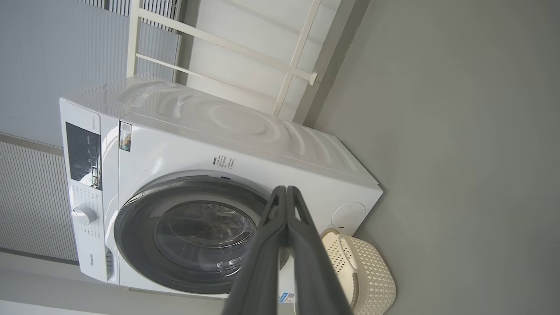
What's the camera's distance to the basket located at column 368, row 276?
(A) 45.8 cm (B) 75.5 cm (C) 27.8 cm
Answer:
(A)
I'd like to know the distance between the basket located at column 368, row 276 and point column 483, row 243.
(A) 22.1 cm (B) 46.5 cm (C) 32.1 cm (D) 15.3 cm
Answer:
(A)
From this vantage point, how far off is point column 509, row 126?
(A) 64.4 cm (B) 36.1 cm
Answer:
(B)
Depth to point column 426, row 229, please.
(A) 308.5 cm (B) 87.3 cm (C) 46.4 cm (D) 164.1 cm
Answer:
(C)
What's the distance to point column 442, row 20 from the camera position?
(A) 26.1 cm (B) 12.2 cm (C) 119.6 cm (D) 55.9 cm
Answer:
(D)
